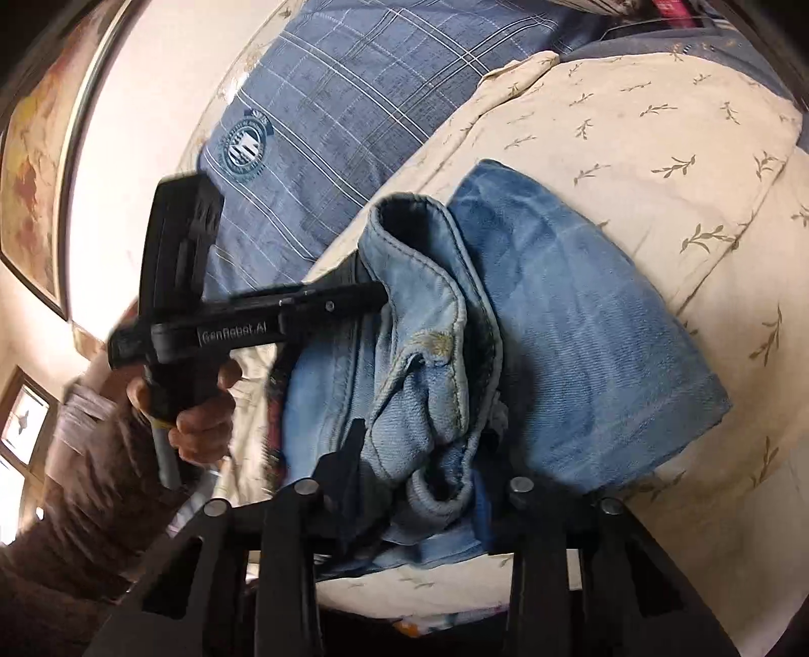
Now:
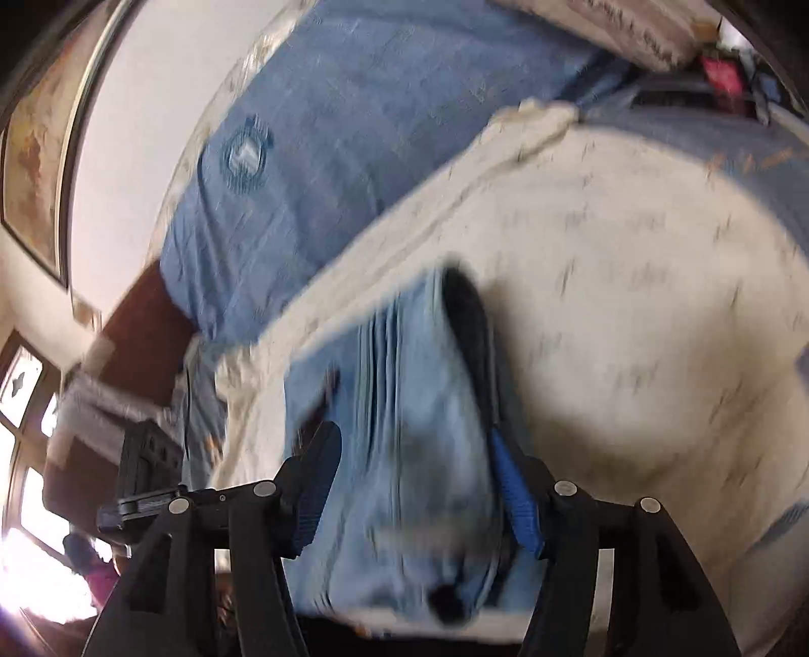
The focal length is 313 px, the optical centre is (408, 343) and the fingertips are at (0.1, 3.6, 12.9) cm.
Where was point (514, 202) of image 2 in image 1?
[517, 116]
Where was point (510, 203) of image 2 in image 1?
[513, 118]
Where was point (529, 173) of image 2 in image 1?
[526, 96]
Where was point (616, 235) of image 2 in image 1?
[613, 107]
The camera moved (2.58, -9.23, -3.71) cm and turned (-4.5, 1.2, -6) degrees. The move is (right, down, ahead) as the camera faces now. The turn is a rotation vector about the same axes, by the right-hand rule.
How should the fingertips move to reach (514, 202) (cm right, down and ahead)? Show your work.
Match in image 1: (517, 116)
Lens distortion: too large to triangulate
Depth by eye ≈ 24.7 cm
Right of the camera ≈ 9.4 cm
Down from the camera ≈ -12.5 cm
From the fingertips = (right, down, depth) − fingertips = (9.4, -12.5, 24.7) − (0.1, 3.6, 12.9) = (9.3, -16.1, 11.8) cm
Between the fingers? no
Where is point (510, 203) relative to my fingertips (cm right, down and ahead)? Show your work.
Match in image 1: (513, 118)
Lens distortion: too large to triangulate
Depth by eye ≈ 25.1 cm
Right of the camera ≈ 9.2 cm
Down from the camera ≈ -12.6 cm
From the fingertips = (right, down, depth) − fingertips = (9.2, -12.6, 25.1) − (0.1, 3.6, 12.9) = (9.1, -16.2, 12.2) cm
Between the fingers? no
